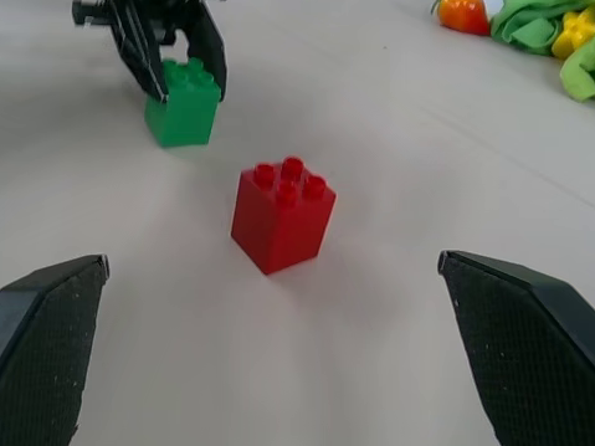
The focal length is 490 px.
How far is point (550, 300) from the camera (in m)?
0.07
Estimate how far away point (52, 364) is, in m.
0.07
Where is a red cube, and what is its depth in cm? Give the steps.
Position in the image: (283, 203)
Opposite edges: (274, 271), (293, 157)
Size in the image = √((293 - 274)² + (271 - 157)²) = 116 px
Actual size ≈ 5.5 cm
Depth = focal length · actual size / size in the image = 490 · 5.5 / 116 = 23.2 cm
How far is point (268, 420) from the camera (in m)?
0.17
